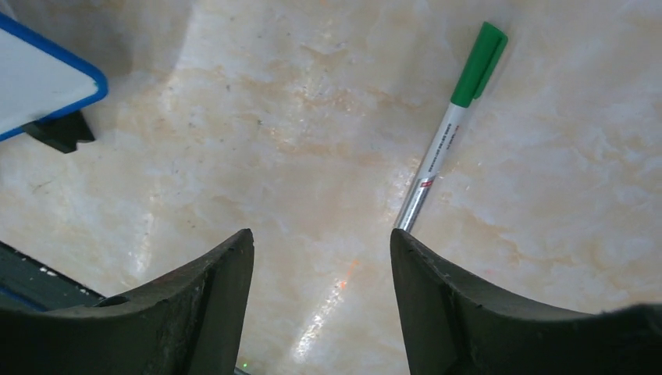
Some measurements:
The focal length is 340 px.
In this image, the depth of the whiteboard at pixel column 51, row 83 is roughly 20 cm.
Laterally, the marker lies away from the gripper tips by 9 cm to the right.
The forward offset of the marker from the gripper's fingertips along the approach axis is 9 cm.
Relative to the end effector, the whiteboard falls on the left.
